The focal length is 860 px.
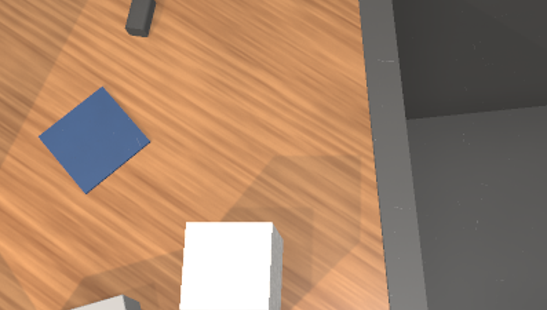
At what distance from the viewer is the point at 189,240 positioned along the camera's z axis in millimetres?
518

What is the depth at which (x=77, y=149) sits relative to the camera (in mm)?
599

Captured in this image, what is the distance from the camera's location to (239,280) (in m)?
0.51

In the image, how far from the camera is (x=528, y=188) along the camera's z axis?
54.7 cm

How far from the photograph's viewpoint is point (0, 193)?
59.9 centimetres
